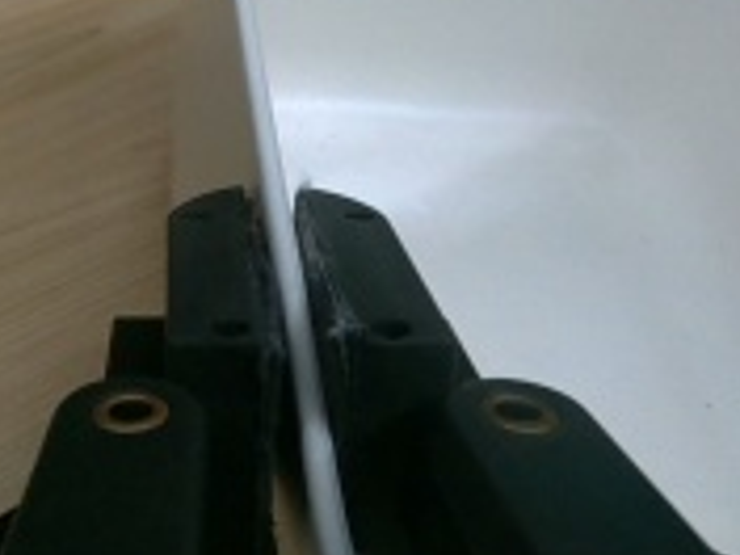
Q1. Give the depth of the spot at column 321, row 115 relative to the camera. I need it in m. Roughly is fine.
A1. 0.30

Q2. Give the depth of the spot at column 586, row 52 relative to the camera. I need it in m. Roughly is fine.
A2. 0.31

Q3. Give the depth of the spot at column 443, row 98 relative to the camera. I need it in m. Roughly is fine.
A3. 0.31

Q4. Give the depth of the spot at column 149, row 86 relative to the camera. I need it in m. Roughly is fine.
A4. 0.30

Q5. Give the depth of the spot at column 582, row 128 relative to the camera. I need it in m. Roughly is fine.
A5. 0.32

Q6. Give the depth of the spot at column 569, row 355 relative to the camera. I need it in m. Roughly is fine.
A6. 0.27

